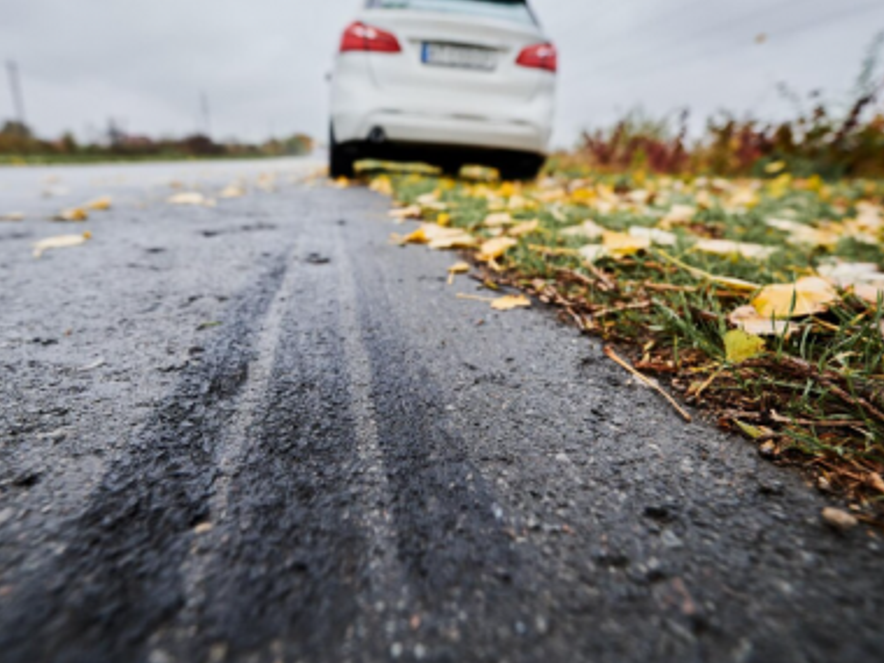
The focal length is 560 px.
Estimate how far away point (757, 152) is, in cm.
637.6
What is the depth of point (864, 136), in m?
5.835
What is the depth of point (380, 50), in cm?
411.9
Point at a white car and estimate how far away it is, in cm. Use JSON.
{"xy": [443, 77], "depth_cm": 415.0}
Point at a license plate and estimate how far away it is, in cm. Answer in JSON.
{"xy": [457, 56], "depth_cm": 415.0}
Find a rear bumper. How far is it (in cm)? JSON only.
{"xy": [438, 115], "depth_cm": 415.4}
